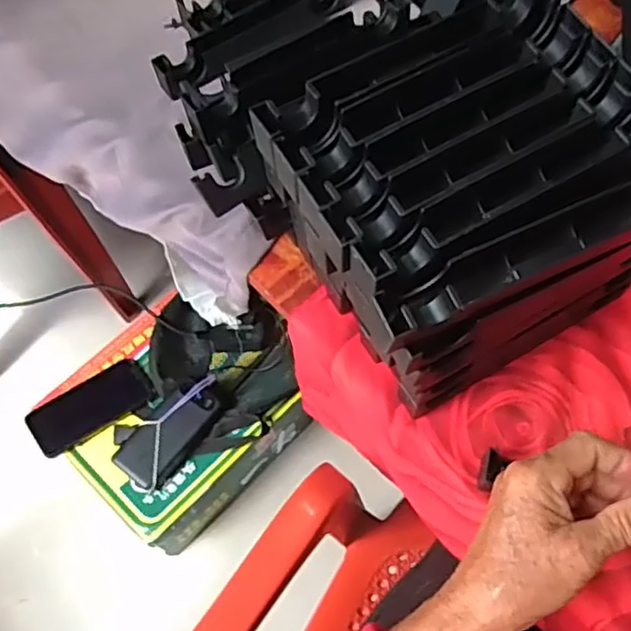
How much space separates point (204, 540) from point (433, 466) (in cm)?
62.5

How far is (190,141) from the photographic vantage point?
0.515 m

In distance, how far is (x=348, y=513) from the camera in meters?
0.610

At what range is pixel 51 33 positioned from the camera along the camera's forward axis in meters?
0.665

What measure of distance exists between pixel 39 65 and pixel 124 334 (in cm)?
45.4

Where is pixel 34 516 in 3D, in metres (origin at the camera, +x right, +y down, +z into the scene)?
(-0.441, 0.323, 1.010)

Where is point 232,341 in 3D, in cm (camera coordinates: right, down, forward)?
(-12.6, 4.6, 99.8)

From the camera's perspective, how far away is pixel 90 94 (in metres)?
0.625

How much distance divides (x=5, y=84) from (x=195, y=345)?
1.434ft

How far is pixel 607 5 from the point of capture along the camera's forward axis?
644 mm

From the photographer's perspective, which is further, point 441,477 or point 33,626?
point 33,626

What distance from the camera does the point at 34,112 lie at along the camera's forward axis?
0.657m

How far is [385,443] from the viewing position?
471 mm

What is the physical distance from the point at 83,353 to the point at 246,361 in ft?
1.072

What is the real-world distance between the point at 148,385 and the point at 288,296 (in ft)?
1.694

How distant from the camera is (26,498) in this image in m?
1.017

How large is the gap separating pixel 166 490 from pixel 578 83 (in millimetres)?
724

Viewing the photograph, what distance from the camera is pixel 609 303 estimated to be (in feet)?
1.622

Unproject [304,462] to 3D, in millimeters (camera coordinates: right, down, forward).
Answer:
(-16, 241, 1011)
